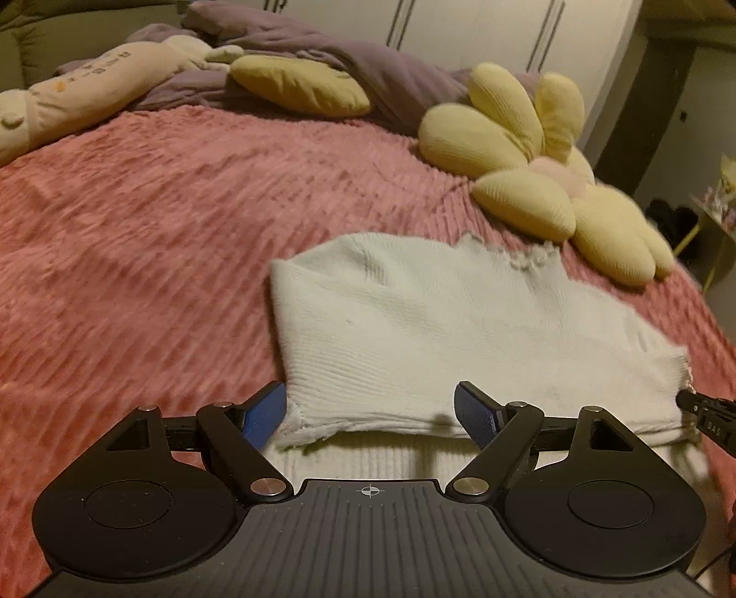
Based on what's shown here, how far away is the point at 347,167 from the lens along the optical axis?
42.9cm

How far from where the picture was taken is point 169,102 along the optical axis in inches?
19.66

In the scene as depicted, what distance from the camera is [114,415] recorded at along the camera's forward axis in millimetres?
138

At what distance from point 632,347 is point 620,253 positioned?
6.38 inches

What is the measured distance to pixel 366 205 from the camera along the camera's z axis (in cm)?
36.1

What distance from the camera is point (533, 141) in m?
0.535

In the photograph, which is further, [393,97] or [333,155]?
[393,97]

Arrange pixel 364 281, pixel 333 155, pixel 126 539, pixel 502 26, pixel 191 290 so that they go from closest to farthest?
pixel 126 539 → pixel 191 290 → pixel 364 281 → pixel 333 155 → pixel 502 26

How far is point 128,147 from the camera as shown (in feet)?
1.174

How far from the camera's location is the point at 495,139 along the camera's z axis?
1.625 feet

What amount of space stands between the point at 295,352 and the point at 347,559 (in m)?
0.157

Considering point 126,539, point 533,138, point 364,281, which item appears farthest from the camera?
point 533,138

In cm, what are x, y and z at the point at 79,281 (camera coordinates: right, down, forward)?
(-21.8, -1.7, 19.1)

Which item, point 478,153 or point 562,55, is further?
point 562,55

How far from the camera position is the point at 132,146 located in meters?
0.362

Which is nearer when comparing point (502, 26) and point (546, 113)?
point (546, 113)

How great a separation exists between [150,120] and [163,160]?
198 millimetres

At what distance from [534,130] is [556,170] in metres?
0.086

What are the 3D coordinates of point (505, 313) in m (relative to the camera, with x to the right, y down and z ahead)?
(0.112, 0.007, 0.268)

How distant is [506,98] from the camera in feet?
1.625

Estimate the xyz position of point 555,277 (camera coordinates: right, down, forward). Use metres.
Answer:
(0.188, -0.027, 0.310)

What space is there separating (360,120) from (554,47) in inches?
67.99

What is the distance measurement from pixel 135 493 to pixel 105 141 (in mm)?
544
